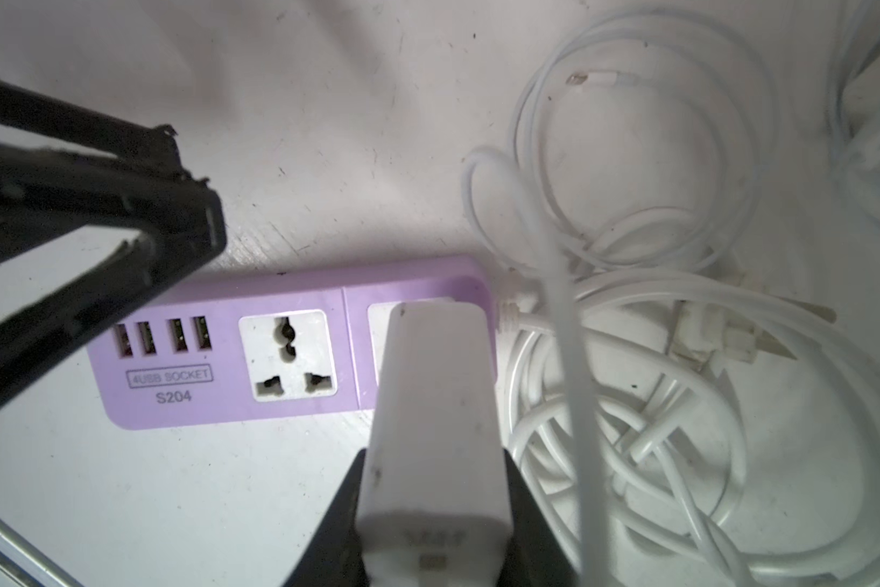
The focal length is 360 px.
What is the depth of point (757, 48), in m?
0.15
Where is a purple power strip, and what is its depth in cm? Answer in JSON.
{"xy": [189, 383], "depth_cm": 14.3}
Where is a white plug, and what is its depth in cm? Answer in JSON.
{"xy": [433, 509], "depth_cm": 6.2}
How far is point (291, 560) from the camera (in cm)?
19.8
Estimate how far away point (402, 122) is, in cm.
15.5
